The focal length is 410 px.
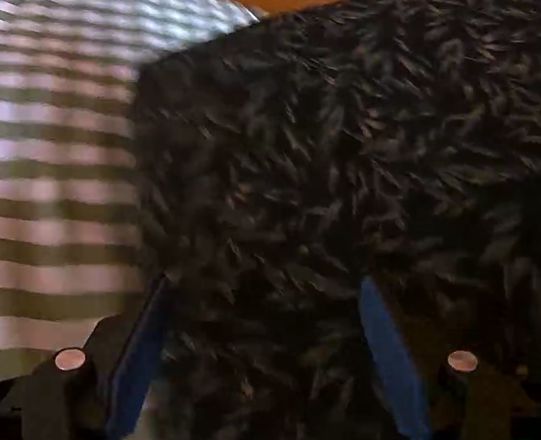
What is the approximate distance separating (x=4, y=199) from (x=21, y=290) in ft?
0.179

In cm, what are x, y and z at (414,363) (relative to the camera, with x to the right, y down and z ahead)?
(3.0, 3.1, 8.0)

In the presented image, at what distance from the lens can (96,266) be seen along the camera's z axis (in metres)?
0.184

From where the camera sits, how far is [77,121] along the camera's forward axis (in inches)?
9.09

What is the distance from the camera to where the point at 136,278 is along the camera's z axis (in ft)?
0.627

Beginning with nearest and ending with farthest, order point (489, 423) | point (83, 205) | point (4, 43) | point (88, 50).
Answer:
1. point (489, 423)
2. point (83, 205)
3. point (4, 43)
4. point (88, 50)

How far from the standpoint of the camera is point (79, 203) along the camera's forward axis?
20.3cm

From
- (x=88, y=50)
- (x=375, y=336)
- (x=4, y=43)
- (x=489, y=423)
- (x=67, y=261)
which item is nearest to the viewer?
(x=489, y=423)

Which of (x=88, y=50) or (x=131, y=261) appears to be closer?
(x=131, y=261)

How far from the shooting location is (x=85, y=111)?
238 mm

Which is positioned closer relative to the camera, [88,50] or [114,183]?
[114,183]

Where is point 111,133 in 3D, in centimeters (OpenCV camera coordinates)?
(-10.1, -5.3, 24.0)

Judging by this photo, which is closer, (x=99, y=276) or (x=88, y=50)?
(x=99, y=276)

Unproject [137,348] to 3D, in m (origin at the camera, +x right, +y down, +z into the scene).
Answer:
(-0.029, 0.029, 0.085)

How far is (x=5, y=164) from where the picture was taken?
0.627 feet

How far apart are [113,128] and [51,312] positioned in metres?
0.131

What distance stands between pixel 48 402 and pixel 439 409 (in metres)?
0.074

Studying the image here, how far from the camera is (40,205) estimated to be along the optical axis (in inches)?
7.42

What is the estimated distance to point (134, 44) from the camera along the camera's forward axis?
1.023 ft

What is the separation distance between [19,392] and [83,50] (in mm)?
281

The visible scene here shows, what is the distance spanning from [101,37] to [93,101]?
0.303ft

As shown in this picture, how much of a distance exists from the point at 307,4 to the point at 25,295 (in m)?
0.552

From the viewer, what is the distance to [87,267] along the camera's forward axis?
18.1 centimetres
